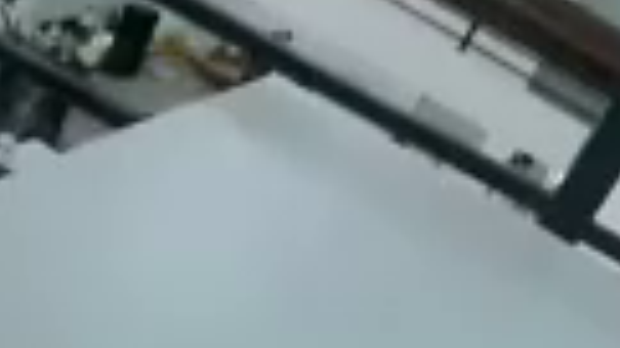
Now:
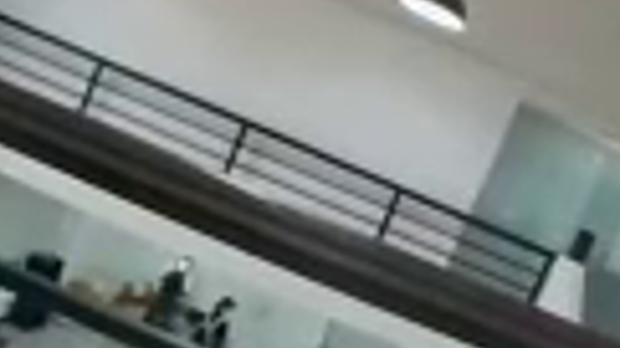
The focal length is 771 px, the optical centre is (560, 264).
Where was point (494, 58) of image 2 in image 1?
out of view
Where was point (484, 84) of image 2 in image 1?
out of view
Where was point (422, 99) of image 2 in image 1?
out of view
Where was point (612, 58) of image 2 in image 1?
out of view
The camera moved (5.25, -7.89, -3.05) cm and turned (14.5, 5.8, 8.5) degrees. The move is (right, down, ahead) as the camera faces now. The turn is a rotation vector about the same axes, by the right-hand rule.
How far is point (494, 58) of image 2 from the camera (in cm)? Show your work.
Match in image 1: out of view, so can't triangulate
Depth by eye: about 639.3 cm
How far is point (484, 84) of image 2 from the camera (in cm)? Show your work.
Match in image 1: out of view, so can't triangulate
Depth by eye: about 647.9 cm
